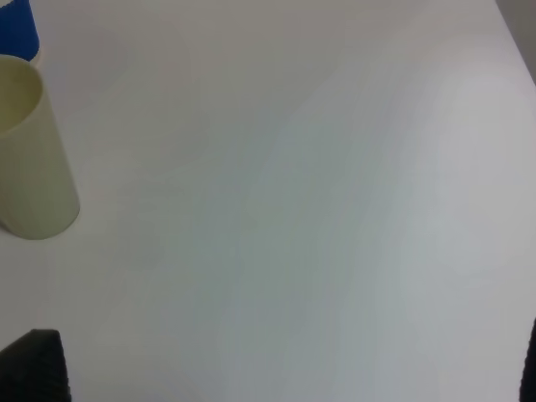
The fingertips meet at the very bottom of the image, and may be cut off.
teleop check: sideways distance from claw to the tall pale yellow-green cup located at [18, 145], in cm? Left: 14.7 centimeters
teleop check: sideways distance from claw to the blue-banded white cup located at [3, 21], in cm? Left: 20.8 centimeters
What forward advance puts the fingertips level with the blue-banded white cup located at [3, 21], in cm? 36.0 centimeters
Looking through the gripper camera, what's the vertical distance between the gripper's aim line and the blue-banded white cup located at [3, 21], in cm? Up: 5.4 centimeters
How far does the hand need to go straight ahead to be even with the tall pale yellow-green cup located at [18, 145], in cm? 21.7 centimeters
